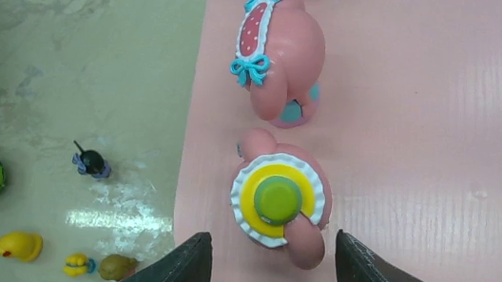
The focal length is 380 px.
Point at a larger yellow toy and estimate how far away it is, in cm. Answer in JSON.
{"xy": [19, 245], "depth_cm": 48.8}
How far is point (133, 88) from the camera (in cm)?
59.5
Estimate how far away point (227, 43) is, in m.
0.21
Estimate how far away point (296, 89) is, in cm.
15.7
